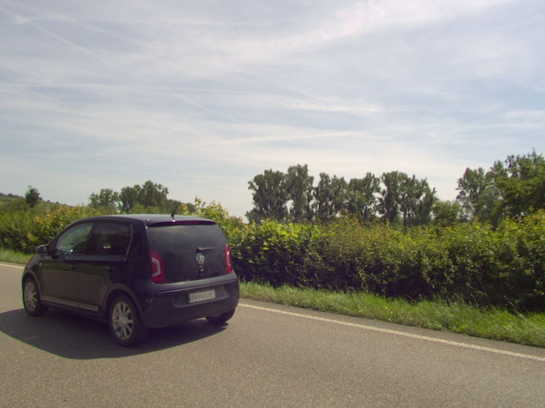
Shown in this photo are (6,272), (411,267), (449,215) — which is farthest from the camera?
(449,215)

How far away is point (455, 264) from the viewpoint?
8.01 meters

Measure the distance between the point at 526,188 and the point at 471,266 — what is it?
19.2 meters

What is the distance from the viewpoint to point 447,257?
818cm

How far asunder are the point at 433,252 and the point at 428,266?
1.27 ft

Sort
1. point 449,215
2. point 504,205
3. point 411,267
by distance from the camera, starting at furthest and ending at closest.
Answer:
point 449,215 > point 504,205 > point 411,267

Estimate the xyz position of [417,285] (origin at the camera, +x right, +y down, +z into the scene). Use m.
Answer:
(2.70, 1.48, 8.53)

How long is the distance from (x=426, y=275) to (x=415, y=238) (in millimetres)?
1555

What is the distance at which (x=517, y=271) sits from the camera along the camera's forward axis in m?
7.18

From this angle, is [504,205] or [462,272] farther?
[504,205]

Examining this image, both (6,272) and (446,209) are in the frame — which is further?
(446,209)

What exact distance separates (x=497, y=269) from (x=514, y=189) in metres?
21.3

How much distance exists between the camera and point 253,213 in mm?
4775

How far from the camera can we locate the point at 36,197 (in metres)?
60.7

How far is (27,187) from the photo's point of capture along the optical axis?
199ft

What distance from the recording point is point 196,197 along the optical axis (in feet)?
41.2

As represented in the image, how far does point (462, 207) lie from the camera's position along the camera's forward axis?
3074 cm

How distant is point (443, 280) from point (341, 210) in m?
3.35

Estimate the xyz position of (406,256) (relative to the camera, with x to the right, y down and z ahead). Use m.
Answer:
(2.56, 0.97, 8.74)

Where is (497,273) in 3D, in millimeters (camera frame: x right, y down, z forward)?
(3627, 1099, 7438)

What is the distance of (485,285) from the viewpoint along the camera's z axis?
25.3ft

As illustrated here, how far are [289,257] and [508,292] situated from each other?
471 centimetres

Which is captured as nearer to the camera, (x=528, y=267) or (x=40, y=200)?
(x=528, y=267)
